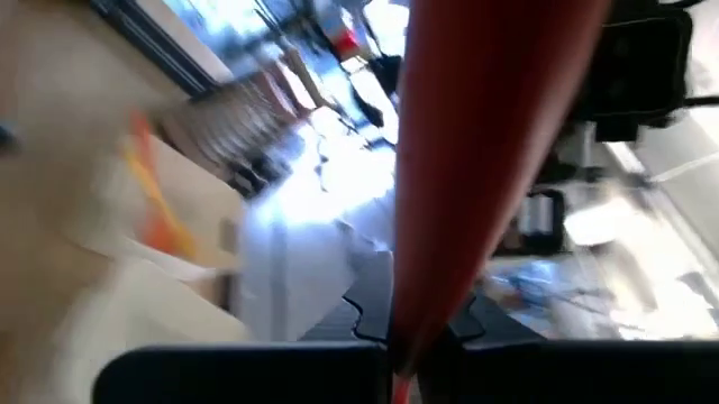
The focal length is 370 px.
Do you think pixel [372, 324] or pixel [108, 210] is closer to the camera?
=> Looks like pixel [372, 324].
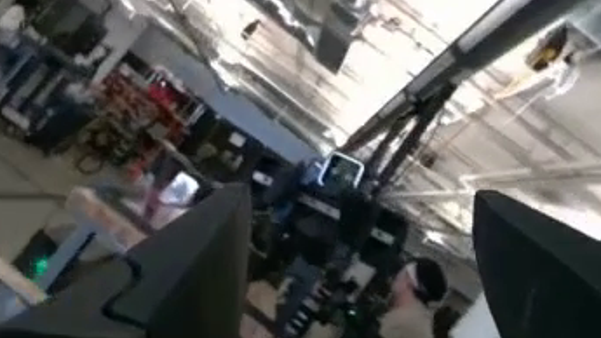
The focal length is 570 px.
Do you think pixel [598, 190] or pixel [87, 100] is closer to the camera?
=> Looks like pixel [598, 190].
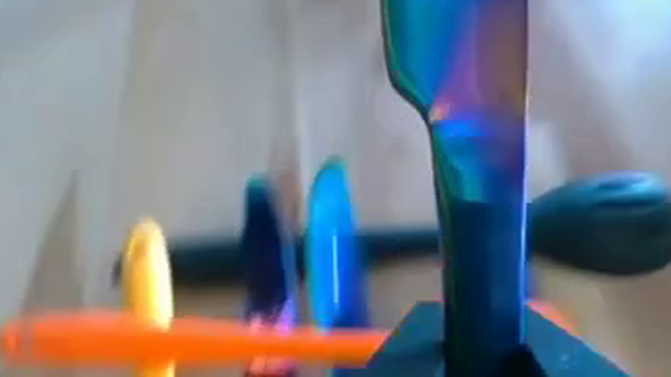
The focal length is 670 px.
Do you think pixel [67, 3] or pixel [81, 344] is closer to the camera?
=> Looks like pixel [81, 344].
